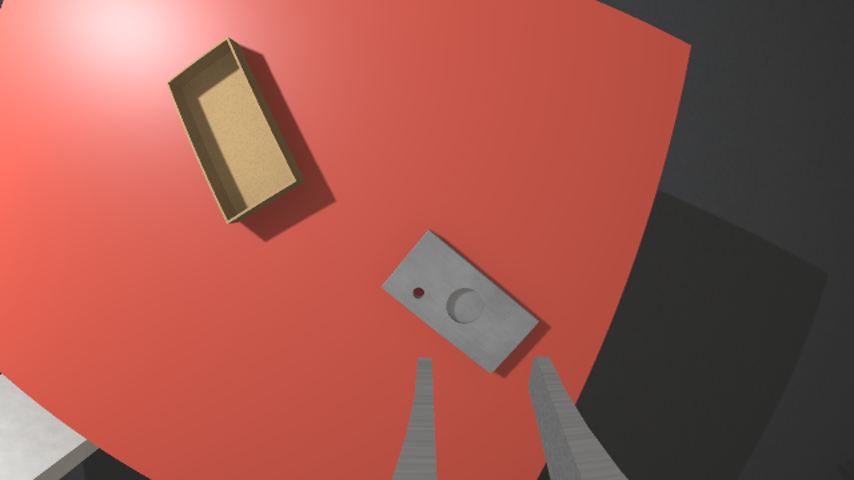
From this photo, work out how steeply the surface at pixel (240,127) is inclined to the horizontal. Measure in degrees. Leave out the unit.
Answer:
0
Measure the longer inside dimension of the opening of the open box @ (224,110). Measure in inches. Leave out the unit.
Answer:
7.3
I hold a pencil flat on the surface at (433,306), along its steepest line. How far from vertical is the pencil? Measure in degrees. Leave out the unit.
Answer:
90
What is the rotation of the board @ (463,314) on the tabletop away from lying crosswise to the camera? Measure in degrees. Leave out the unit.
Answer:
40
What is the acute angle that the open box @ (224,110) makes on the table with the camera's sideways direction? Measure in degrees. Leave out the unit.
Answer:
62
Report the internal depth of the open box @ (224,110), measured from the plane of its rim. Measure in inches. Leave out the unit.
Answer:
1.1
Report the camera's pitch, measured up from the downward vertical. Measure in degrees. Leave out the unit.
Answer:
7
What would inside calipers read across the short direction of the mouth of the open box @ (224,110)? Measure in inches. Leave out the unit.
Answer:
3.5
